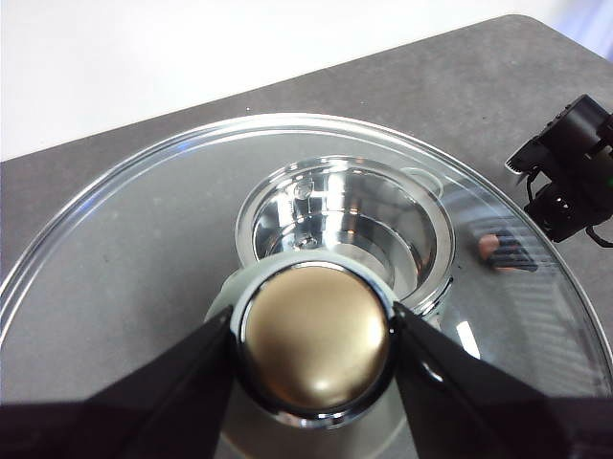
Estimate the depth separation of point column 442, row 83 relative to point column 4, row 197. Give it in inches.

About 7.9 inches

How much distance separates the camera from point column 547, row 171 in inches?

About 19.1 inches

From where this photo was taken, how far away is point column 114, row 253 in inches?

About 24.2 inches

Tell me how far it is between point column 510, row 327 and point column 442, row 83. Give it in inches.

About 21.6 inches

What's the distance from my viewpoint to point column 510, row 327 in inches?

About 21.1 inches

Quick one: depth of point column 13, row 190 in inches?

About 27.5 inches

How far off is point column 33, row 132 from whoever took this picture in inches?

About 28.4 inches

